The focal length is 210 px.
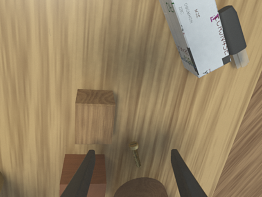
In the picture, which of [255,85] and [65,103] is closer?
[65,103]

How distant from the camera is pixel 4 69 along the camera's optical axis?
0.531 ft

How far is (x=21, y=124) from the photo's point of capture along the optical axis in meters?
0.18

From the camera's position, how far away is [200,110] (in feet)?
0.68

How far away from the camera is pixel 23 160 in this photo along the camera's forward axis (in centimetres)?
19.8

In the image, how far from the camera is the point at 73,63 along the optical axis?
0.553 feet

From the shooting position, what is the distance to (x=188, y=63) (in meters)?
0.17

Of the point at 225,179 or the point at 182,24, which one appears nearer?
the point at 182,24

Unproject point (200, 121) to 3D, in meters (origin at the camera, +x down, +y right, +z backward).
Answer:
(0.023, 0.069, -0.212)

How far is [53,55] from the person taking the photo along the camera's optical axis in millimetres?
164

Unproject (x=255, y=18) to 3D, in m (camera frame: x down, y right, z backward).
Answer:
(-0.066, 0.103, -0.177)

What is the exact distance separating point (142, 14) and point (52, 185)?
0.18m

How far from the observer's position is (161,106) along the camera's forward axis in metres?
0.20

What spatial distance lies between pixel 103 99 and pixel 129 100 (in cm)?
3.3

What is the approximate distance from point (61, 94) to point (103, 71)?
40mm

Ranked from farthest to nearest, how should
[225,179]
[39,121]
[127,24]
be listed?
[225,179] → [39,121] → [127,24]

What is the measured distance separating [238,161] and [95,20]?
8.59 inches
